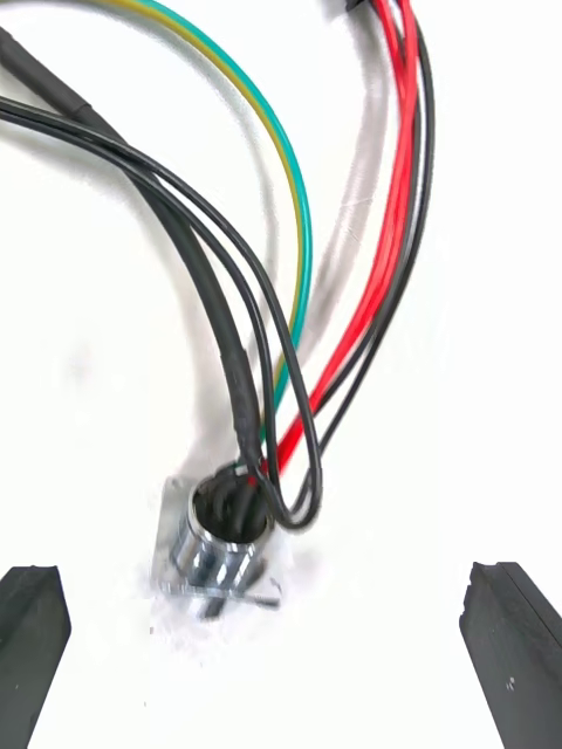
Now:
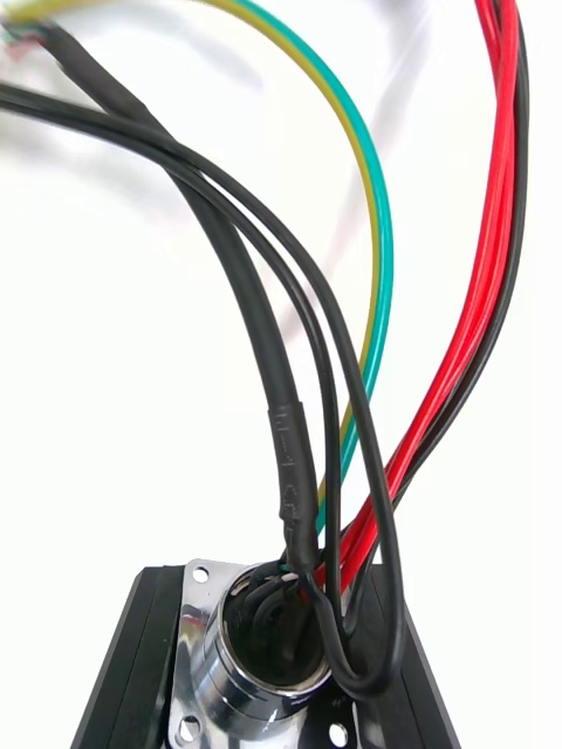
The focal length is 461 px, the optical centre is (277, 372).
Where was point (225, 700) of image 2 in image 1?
moved
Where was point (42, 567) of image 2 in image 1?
out of view
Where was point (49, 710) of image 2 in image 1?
out of view
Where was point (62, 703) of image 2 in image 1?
out of view
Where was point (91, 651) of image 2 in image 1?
out of view
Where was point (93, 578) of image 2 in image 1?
out of view
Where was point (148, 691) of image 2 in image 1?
on the gripper
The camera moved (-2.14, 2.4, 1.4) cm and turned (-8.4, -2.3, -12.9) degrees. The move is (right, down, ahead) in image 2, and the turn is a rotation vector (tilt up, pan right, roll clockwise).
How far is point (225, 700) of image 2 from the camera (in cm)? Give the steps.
Same point in image 1: it moved, so can't triangulate
Depth ≈ 8.3 cm
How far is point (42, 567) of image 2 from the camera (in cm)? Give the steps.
Same point in image 1: out of view, so can't triangulate
Depth ≈ 18.4 cm
